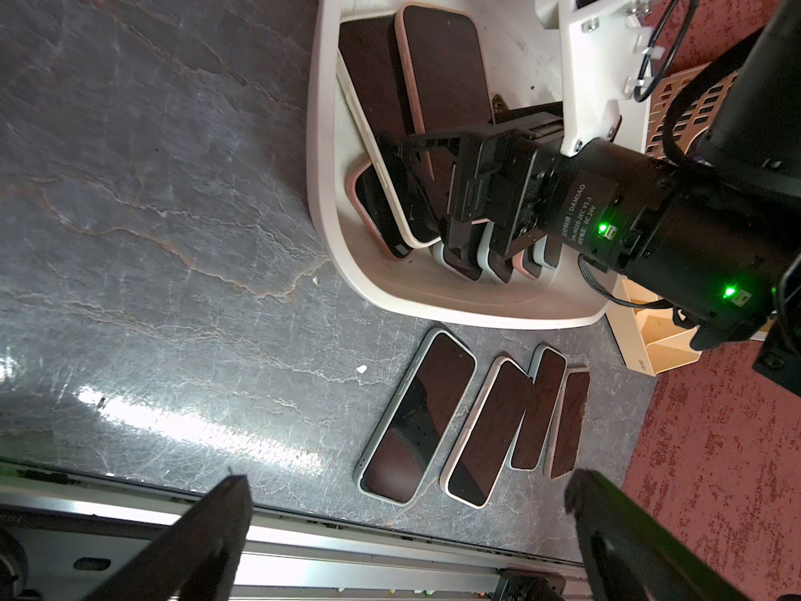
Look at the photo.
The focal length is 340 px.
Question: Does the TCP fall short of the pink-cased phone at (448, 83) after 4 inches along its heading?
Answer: yes

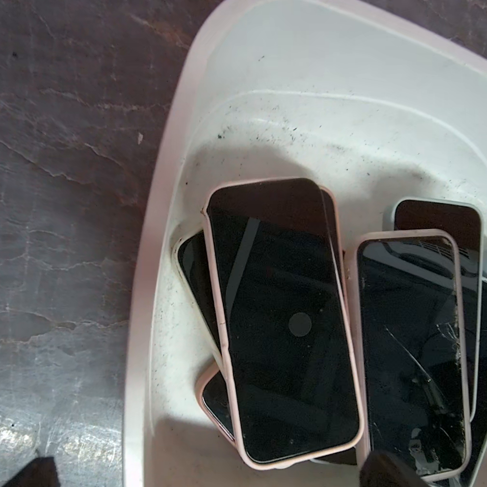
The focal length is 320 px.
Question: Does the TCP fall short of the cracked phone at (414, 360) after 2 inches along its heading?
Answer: yes

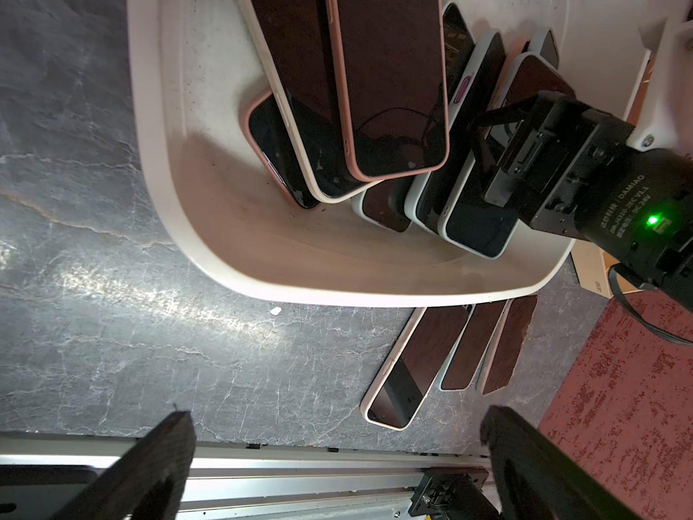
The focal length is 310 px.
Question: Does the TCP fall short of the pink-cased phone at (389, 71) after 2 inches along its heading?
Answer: yes

